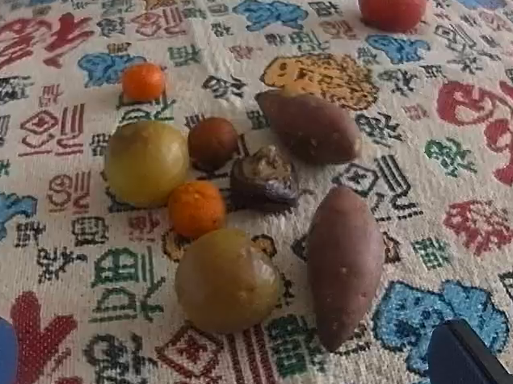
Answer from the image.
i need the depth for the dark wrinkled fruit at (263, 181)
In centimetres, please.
27.5 cm
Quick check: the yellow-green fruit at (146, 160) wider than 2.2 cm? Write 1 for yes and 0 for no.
1
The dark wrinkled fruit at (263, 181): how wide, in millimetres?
38 mm
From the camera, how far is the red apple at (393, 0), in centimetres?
42.2 cm
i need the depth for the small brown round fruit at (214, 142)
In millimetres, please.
307 mm
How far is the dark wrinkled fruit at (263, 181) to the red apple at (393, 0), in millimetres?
262 mm
